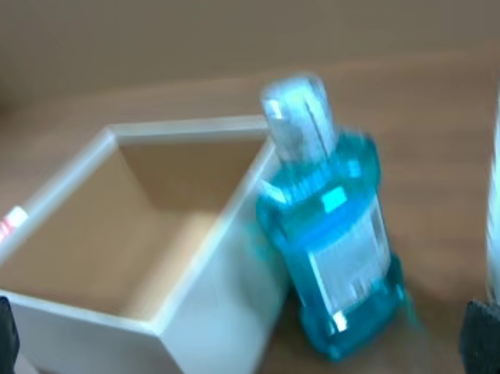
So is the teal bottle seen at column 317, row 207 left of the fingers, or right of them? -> right
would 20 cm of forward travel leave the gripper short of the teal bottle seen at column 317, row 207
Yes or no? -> no
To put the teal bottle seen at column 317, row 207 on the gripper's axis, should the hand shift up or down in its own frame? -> down
